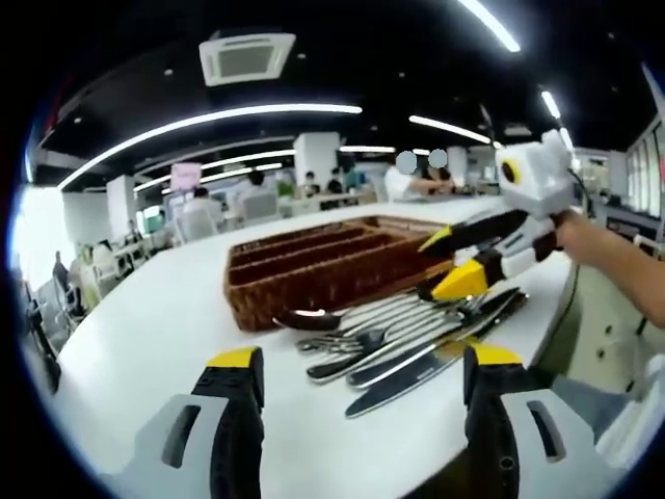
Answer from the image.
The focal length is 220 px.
The estimated depth of pixel [210, 103] from the camera is 6.9 feet.
From the camera's viewpoint, the closer of pixel [329, 148] and pixel [434, 368] is pixel [434, 368].
Between pixel [421, 303] and pixel [286, 84], the nearer to the camera turns out to be pixel [421, 303].
Pixel [364, 149] and pixel [210, 103] are 9.8 feet apart.
Looking through the camera, pixel [206, 325] is about 0.7 feet away.
